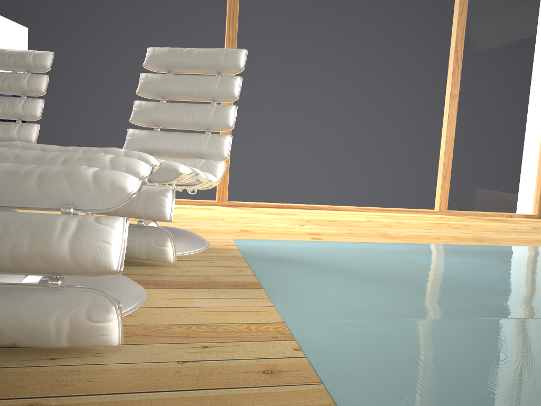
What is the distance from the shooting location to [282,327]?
1239 millimetres

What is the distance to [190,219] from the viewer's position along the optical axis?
113 inches

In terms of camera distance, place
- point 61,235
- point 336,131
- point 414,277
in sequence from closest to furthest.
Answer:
point 61,235, point 414,277, point 336,131

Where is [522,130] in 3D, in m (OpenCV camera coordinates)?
(2.20, -0.51, 4.08)

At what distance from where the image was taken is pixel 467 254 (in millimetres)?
2379

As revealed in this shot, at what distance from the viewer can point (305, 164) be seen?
3710mm

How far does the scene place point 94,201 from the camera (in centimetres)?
106

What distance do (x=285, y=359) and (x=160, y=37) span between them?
2.89 metres

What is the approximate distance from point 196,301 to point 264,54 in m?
2.55

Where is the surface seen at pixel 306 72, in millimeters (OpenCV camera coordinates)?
(277, -902, 3638)

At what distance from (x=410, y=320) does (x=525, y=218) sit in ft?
10.9

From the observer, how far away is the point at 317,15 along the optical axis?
142 inches

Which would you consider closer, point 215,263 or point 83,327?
point 83,327

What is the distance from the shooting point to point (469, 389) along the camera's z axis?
970 millimetres

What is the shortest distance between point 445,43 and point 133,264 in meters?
3.22

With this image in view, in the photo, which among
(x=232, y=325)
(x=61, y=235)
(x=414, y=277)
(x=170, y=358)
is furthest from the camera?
(x=414, y=277)

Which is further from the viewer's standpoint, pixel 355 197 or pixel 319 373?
pixel 355 197

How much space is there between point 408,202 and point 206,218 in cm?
184

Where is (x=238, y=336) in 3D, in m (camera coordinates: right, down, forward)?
(-0.08, 0.37, 1.16)

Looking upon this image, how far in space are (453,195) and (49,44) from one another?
11.0 ft

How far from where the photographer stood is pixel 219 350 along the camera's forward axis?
1.08 metres

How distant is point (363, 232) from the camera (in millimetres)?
2829

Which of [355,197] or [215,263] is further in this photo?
[355,197]
